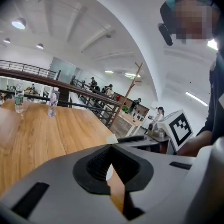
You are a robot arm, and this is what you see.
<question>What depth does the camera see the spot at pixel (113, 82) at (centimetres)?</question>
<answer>492</answer>
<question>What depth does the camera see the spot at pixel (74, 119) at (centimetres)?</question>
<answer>54</answer>
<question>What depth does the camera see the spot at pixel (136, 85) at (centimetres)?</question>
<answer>428</answer>
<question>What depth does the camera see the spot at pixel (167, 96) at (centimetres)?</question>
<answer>315</answer>
